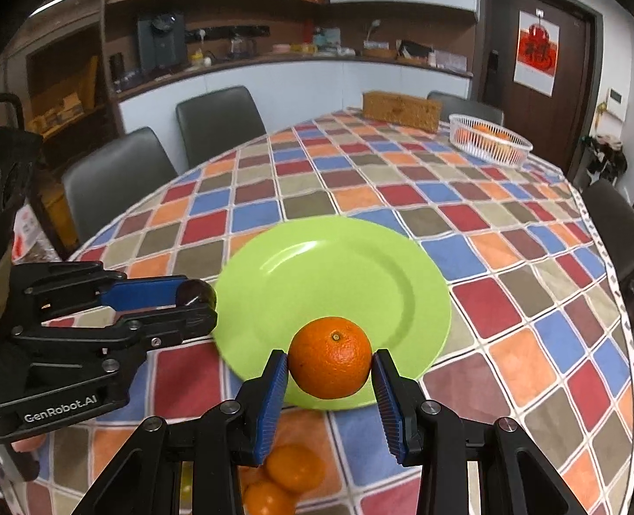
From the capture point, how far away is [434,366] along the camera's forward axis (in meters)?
0.196

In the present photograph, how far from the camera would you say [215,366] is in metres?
0.205

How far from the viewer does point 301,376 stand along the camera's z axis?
0.367ft

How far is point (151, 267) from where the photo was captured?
1.005 ft

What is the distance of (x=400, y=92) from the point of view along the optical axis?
5.078ft

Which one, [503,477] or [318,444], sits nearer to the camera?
[503,477]

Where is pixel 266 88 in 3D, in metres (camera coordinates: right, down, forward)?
(-0.267, -0.879, 1.180)

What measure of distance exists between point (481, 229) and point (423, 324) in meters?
0.224

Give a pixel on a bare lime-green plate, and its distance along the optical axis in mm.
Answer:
(326, 267), 281 mm

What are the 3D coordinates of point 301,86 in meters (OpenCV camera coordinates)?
(-0.101, -1.031, 1.375)

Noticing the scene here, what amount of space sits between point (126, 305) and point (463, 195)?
49.0 cm

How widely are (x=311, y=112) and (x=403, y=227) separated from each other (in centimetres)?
149.8

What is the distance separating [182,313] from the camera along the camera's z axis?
0.406 feet

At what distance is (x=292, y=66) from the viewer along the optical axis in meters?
1.243

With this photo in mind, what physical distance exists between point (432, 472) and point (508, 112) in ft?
7.887

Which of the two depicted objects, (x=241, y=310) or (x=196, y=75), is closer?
(x=241, y=310)

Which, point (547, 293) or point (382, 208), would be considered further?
point (382, 208)

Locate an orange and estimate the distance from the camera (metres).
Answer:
(330,356), 0.109 metres

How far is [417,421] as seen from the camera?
6.8cm
